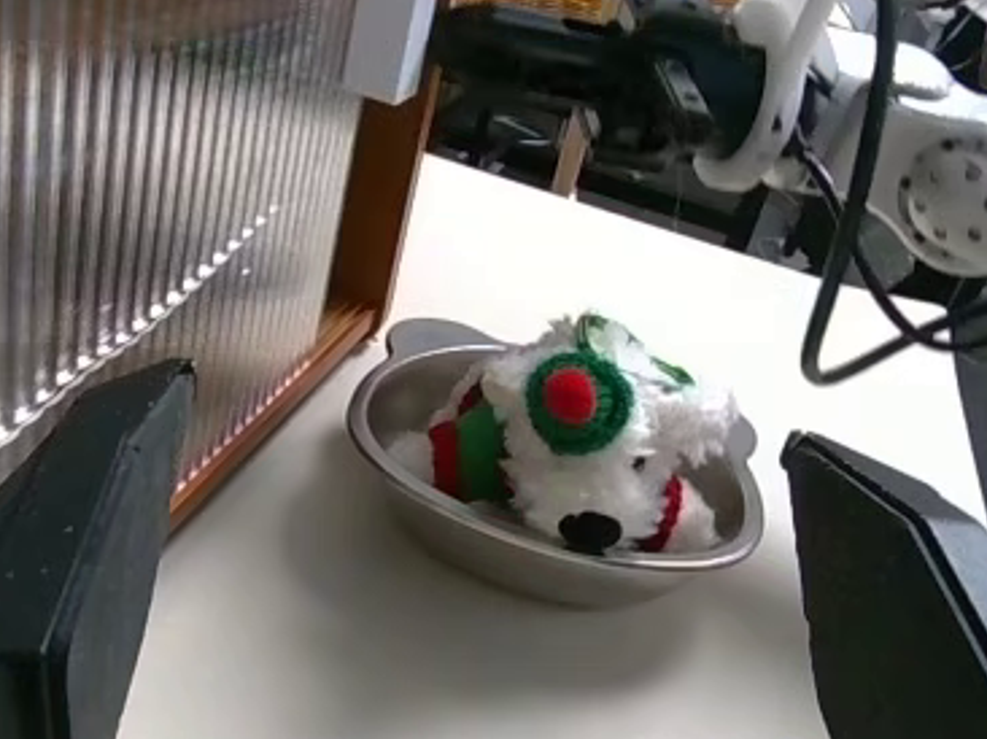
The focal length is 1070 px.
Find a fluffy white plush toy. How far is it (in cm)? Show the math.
Position in the image: (575, 430)
Opposite edges: (536, 529), (625, 330)
Size in the image = √((625 − 536)² + (529 − 330)²) = 218 px
True size ≈ 7.0 cm
Depth = focal length × true size ÷ size in the image = 1070 × 7.0 ÷ 218 = 34.4 cm
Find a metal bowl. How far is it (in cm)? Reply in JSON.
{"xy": [432, 354], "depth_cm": 40.7}
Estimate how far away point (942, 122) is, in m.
0.351
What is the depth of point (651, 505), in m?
0.335
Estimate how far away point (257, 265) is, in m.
0.327
